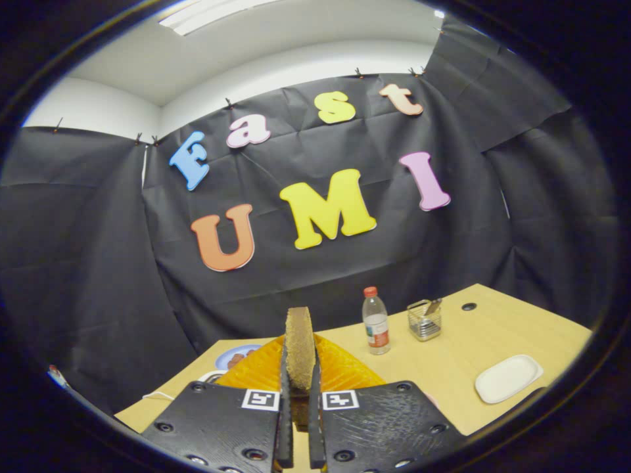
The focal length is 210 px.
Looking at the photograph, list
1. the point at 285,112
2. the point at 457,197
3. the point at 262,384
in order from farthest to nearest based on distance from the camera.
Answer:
the point at 285,112, the point at 457,197, the point at 262,384

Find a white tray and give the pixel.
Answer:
(509,378)

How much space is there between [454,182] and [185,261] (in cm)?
136.7

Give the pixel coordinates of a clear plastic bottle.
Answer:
(376, 322)

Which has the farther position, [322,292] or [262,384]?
[322,292]

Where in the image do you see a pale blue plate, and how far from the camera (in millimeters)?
(229, 355), 605 millimeters

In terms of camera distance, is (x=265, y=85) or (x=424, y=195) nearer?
(x=424, y=195)

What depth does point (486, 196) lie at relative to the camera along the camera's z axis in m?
0.779

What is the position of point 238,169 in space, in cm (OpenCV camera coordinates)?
(-36.8, -37.3, 93.4)

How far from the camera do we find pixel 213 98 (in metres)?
0.986

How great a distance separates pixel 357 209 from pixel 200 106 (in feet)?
4.234

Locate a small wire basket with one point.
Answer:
(424,320)

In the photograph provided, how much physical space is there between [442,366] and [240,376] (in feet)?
1.642

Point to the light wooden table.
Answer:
[459,368]

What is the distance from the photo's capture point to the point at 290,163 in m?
0.920

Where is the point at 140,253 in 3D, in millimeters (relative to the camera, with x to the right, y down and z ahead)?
(-854, 94, 770)

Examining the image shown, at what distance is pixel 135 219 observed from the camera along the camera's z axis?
0.779m

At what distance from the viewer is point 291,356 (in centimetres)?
10.0

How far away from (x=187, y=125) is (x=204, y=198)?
24.18 inches

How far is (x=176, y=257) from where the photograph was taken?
2.836 ft

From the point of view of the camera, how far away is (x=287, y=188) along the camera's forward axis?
91.6cm

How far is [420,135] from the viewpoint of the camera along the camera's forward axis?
2.776 feet
